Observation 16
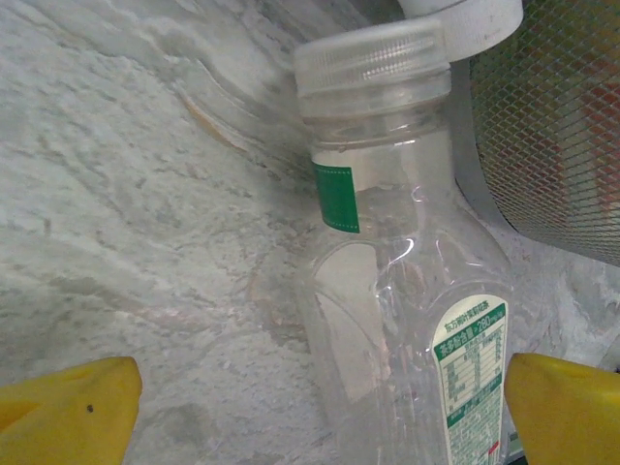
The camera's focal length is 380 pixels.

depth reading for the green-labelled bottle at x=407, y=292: 10.2 centimeters.
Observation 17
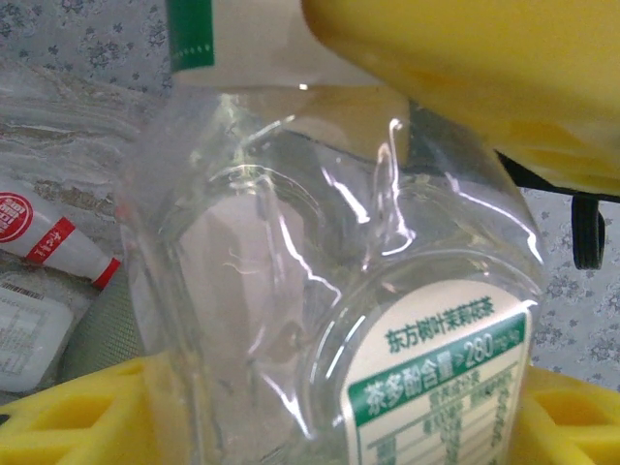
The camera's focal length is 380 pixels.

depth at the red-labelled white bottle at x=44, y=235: 32.7 centimeters.
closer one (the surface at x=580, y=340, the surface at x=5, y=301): The surface at x=5, y=301.
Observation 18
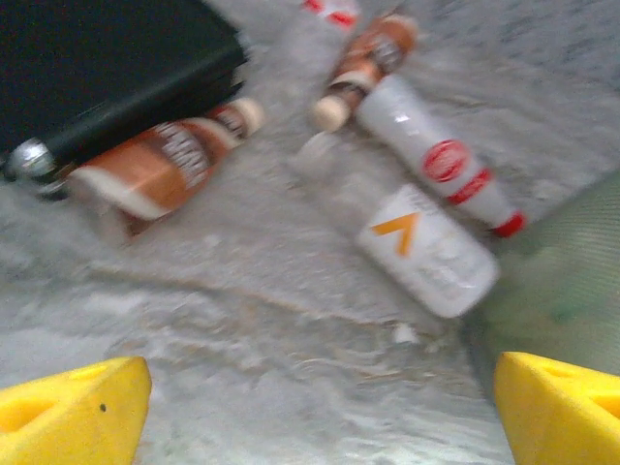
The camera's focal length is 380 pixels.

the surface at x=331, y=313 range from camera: 31.1 centimeters.
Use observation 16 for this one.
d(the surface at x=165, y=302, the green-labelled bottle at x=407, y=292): 7.2 centimeters.
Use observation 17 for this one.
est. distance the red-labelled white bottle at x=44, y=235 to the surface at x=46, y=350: 11.6 centimeters.
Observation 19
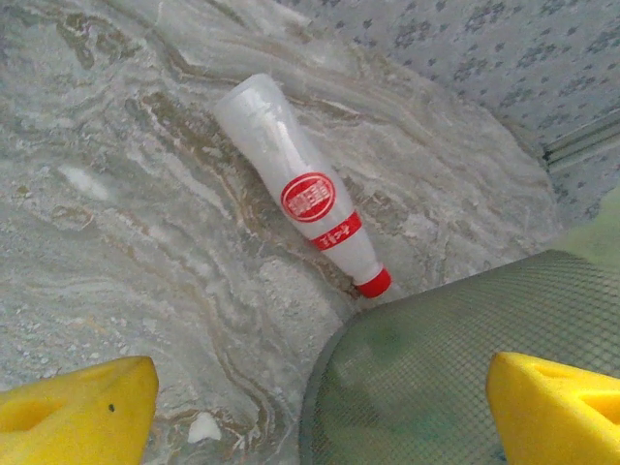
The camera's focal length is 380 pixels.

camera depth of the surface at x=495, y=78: 55.9 centimeters.
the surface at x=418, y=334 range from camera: 23.0 centimeters.
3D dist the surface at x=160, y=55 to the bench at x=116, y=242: 16.4 centimeters.
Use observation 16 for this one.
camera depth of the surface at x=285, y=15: 11.4 centimeters.
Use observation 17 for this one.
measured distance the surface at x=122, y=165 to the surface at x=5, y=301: 27.5 centimeters.
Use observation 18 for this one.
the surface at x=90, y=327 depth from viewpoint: 25.3 centimeters.
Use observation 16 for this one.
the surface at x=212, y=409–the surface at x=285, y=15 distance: 13.3 centimeters.
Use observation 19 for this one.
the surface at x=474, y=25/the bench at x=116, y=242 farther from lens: The surface at x=474, y=25.
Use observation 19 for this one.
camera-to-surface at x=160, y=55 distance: 31.0 centimeters.
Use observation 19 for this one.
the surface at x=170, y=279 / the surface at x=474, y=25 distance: 46.8 centimeters.
